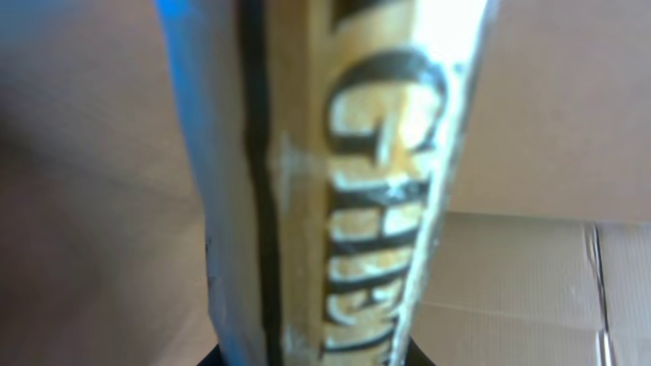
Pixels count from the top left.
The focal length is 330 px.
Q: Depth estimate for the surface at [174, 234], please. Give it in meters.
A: The depth is 0.173m.
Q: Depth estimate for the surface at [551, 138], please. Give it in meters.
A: The depth is 0.404m.
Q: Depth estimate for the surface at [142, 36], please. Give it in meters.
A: The depth is 0.151m.
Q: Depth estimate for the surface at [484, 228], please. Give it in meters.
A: The depth is 0.762m.
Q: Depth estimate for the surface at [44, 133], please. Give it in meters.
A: The depth is 0.115m.
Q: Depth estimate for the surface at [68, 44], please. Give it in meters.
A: The depth is 0.121m.
